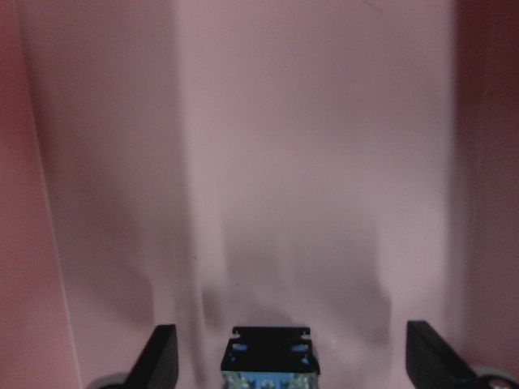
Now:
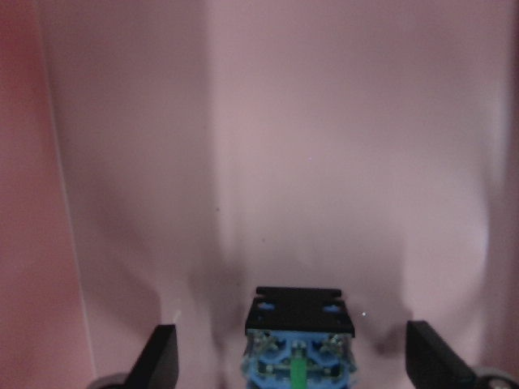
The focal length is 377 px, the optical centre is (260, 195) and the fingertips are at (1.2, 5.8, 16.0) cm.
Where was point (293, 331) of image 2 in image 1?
[262, 372]
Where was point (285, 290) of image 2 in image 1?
[258, 329]
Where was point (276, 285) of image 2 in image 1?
[251, 325]
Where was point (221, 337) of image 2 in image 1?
[203, 371]
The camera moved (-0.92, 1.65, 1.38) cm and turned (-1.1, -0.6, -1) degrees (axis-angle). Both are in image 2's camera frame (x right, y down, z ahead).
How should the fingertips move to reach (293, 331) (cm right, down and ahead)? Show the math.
Match in image 1: (262, 372)
Lens distortion: small
With the camera's turn undone = (262, 372) rotated by (1.1, 0.6, 1) degrees = (263, 363)
Parallax in y = 363 - 331 = 32 px
Pixels from centre = 363 - 195 = 168 px
Depth = (focal length * move down - pixels from centre * move ahead) / parallax = (377 * 1.65 - 168 * 1.38) / 32 = (622.05 - 231.84) / 32 = 390.21 / 32 = 12.2 cm
Right of the camera = (x - centre x) * depth / focal length = (293 - 260) * 12.2 / 377 = 1.1 cm
Down from the camera = (y - centre y) * depth / focal length = (331 - 195) * 12.2 / 377 = 4.4 cm
From the fingertips = (right, down, depth) - fingertips = (1.1, 4.4, 12.2) - (1.2, 5.8, 16.0) = (-0.1, -1.4, -3.8) cm
If I closed now, would that point be between the fingertips? maybe
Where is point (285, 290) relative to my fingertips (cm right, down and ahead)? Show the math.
Match in image 1: (258, 329)
Lens distortion: small
With the camera's turn undone = (258, 329) rotated by (1.1, 0.6, 1) degrees = (260, 321)
Parallax in y = 321 - 290 = 31 px
Pixels from centre = 321 - 195 = 126 px
Depth = (focal length * move down - pixels from centre * move ahead) / parallax = (377 * 1.65 - 126 * 1.38) / 31 = (622.05 - 173.88) / 31 = 448.17 / 31 = 14.5 cm
Right of the camera = (x - centre x) * depth / focal length = (285 - 260) * 14.5 / 377 = 1.0 cm
Down from the camera = (y - centre y) * depth / focal length = (290 - 195) * 14.5 / 377 = 3.7 cm
From the fingertips = (right, down, depth) - fingertips = (1.0, 3.7, 14.5) - (1.2, 5.8, 16.0) = (-0.2, -2.1, -1.5) cm
If I closed now, would that point be between the fingertips? no
